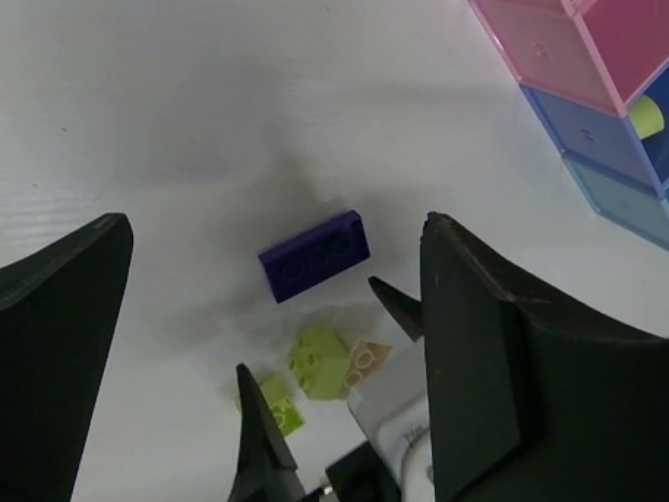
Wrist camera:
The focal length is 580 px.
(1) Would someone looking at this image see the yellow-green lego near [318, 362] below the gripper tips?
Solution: yes
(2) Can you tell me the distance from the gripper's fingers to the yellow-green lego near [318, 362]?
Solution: about 21.9cm
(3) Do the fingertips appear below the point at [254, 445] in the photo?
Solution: no
